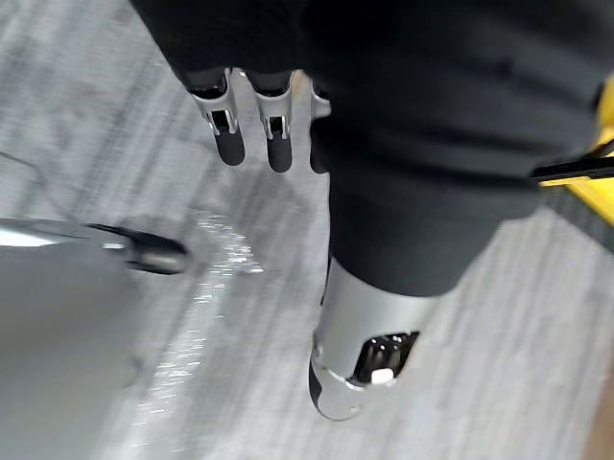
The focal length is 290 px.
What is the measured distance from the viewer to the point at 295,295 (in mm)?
659

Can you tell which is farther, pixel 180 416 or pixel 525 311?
pixel 525 311

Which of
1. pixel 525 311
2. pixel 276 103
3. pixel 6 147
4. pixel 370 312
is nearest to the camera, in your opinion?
pixel 370 312

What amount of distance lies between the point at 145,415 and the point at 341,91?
735mm

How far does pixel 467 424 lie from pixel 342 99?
100.5 centimetres

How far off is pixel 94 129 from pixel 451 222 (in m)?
0.700

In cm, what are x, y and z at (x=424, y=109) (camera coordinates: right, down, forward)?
(2.1, -2.4, 5.6)

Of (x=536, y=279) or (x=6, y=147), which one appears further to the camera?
(x=536, y=279)

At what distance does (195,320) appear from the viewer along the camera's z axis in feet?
1.996

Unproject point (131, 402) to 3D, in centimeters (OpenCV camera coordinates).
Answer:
(-36.3, 32.6, 57.4)

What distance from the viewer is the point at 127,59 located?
57.7cm

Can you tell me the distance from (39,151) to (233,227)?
37.0 centimetres

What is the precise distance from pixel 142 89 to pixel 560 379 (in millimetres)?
1357

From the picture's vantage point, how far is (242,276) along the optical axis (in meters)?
0.632

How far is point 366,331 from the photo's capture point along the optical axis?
92 millimetres

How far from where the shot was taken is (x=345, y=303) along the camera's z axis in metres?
0.091

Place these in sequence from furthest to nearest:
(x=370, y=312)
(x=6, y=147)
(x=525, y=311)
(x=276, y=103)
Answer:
(x=525, y=311) > (x=6, y=147) > (x=276, y=103) > (x=370, y=312)

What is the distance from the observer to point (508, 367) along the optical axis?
0.833 meters

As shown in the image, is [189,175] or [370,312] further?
[189,175]

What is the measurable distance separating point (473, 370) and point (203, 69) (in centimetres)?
94.2

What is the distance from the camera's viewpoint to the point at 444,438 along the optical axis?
77.5cm

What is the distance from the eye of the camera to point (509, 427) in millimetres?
843

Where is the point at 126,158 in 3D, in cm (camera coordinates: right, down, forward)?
(-37.4, -15.6, 57.5)
